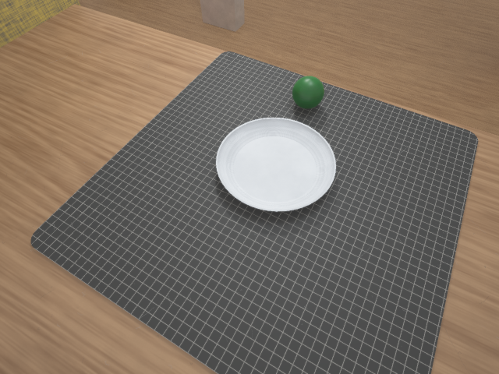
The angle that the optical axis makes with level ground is 56 deg.
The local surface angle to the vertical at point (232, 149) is 59 deg.
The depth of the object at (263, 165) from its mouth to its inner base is 0.6 inches.
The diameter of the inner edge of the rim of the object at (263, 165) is 5.8 inches.
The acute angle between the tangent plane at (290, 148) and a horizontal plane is 0 deg.
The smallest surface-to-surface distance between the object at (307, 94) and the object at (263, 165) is 1.3 inches.
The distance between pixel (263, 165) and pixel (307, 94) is 4.8 inches.
